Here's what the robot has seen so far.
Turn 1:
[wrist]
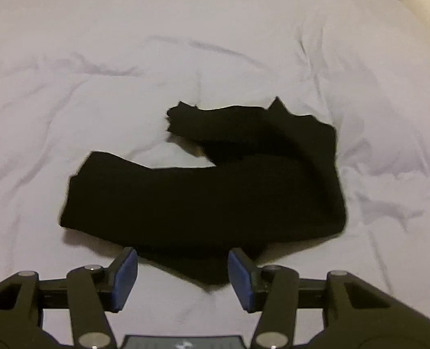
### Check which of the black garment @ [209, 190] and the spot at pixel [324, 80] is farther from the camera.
the spot at pixel [324, 80]

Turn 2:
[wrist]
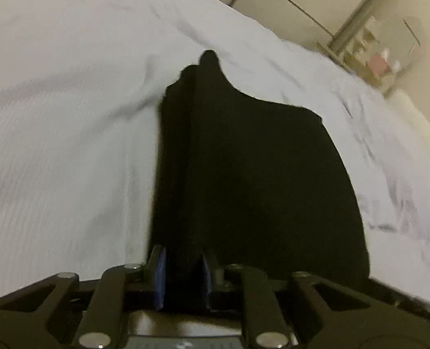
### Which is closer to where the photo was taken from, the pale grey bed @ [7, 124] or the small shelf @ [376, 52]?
the pale grey bed

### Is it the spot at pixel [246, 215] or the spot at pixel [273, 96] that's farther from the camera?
the spot at pixel [273, 96]

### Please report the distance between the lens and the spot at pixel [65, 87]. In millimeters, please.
203 mm

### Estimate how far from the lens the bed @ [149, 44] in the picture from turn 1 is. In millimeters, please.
644 mm

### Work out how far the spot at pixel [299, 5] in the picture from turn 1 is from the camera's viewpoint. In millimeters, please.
907 mm

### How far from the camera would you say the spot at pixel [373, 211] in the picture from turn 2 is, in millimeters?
494 mm

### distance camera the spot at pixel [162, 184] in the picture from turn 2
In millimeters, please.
186 mm

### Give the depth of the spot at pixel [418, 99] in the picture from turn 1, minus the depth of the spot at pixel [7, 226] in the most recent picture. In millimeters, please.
466 mm

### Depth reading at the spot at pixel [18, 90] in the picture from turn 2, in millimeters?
169 mm

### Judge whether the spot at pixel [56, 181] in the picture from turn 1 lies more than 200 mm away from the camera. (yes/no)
yes

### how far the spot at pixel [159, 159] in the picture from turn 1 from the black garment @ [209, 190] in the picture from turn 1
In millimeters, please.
98 mm

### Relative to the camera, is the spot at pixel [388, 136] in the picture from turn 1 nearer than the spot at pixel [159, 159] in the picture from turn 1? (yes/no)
no

